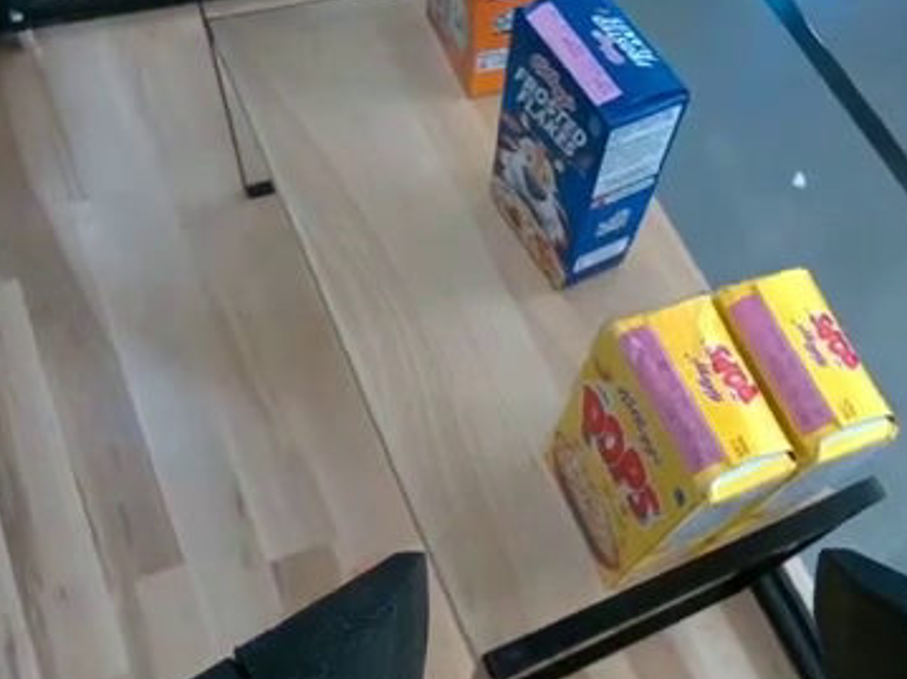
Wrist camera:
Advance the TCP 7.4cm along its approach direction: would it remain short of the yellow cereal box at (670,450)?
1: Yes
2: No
1
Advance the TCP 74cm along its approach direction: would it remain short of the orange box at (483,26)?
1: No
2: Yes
1
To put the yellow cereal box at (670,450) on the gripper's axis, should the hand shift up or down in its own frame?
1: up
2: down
2
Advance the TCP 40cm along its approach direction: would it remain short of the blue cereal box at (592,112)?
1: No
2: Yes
1
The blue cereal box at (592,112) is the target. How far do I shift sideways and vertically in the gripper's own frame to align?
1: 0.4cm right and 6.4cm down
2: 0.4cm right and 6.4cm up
2
